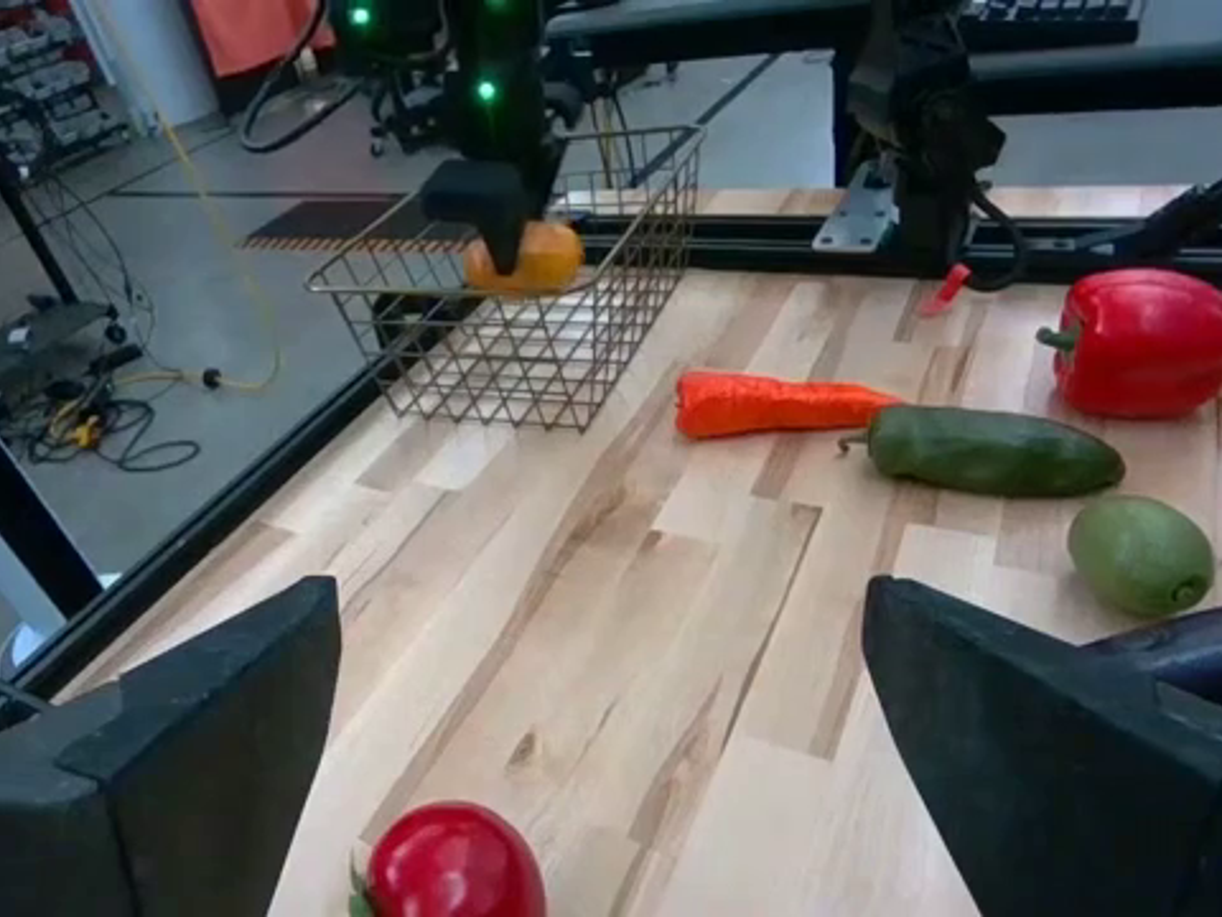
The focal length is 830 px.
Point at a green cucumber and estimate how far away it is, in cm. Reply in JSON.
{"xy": [991, 454], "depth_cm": 43.4}
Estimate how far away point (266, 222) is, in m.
3.900
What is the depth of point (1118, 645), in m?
0.325
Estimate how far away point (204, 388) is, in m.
2.682
